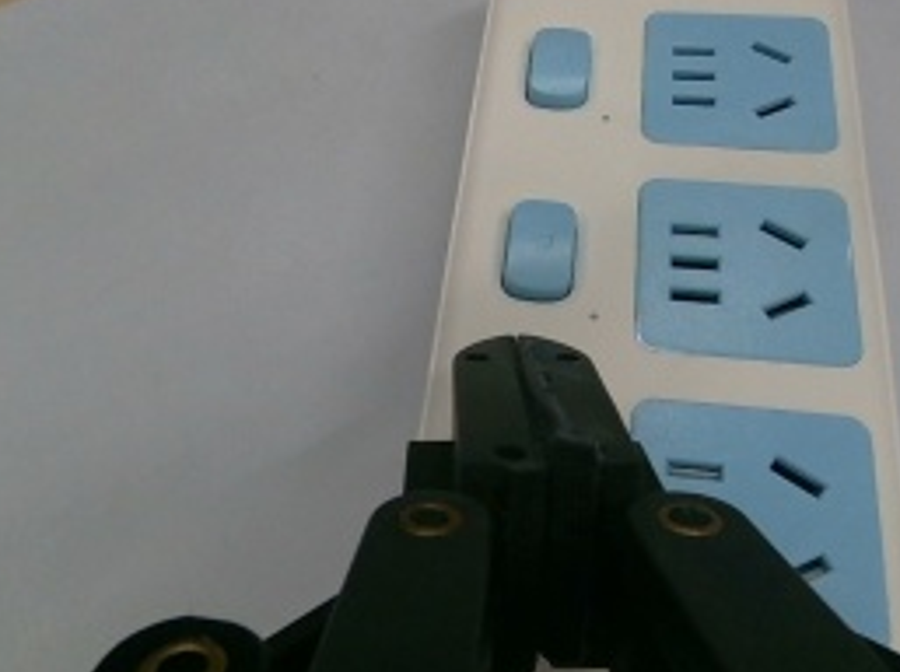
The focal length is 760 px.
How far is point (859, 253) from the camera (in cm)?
12.2
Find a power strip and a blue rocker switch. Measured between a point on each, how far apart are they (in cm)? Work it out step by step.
Power strip: at (667, 229), depth ≈ 12.6 cm
Blue rocker switch: at (541, 222), depth ≈ 12.6 cm
Difference in the image plane ≈ 2.1 cm
Depth difference = 12.6 - 12.6 = 0.0 cm
Straight-line distance = sqrt(difference in the image plane^2 + depth difference^2) = sqrt(2.1^2 + 0.0^2) = 2.1 cm
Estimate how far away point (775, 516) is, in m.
0.105
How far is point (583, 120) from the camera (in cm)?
13.8
